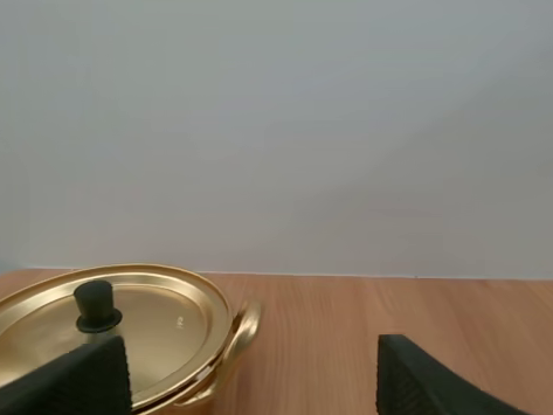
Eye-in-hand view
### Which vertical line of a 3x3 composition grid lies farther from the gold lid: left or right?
right

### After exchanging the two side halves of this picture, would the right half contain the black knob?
yes

